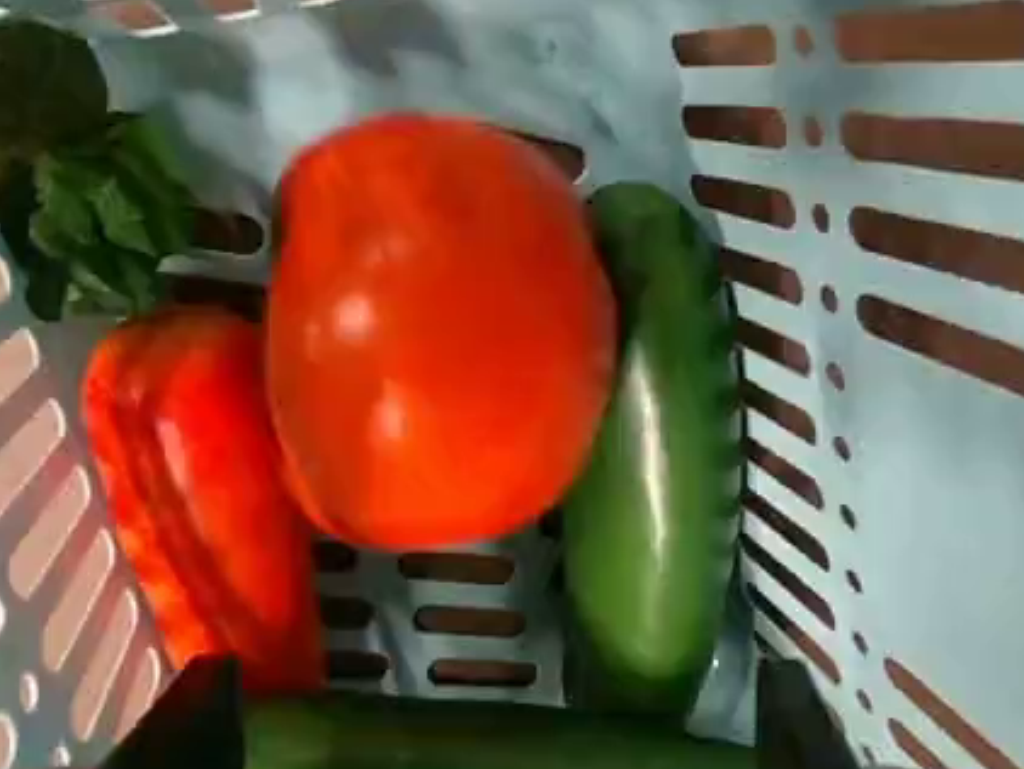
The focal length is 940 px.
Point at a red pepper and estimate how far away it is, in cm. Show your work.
Position in the image: (202, 486)
Edges: (154, 313), (252, 686)
Span in the image = √((252 − 154)² + (686 − 313)²) = 386 px
True span ≈ 8.8 cm
Distance = focal length × true span ÷ span in the image = 940 × 8.8 ÷ 386 = 21.4 cm
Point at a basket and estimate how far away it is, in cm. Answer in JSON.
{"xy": [991, 120], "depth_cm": 13.4}
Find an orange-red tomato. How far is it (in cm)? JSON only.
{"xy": [430, 328], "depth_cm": 16.6}
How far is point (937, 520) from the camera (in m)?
0.17
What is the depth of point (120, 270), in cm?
19.9
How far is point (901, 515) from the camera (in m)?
0.18
